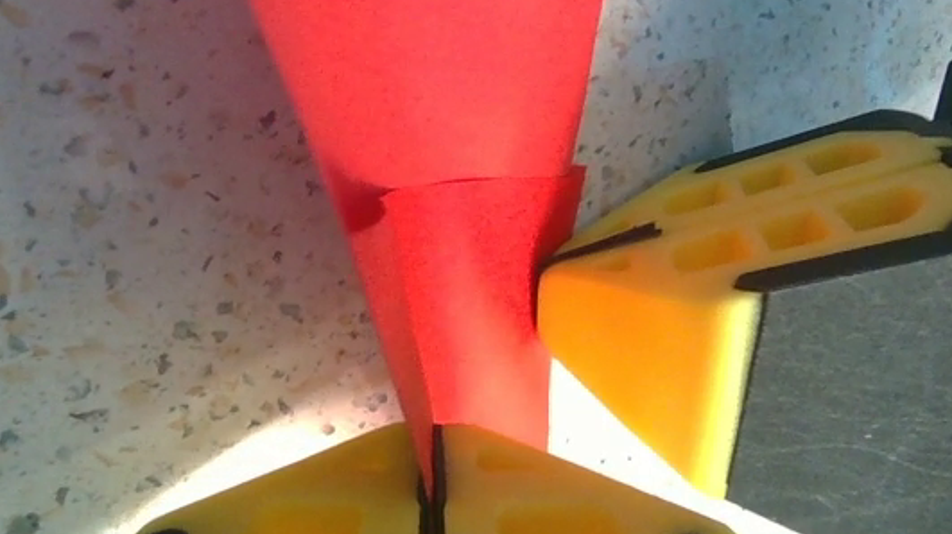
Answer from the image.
gripper advance to level with the red paper plane near <406, 6> = 35 millimeters.
TCP correction for the red paper plane near <406, 6> = 4 millimeters left and 52 millimeters up.
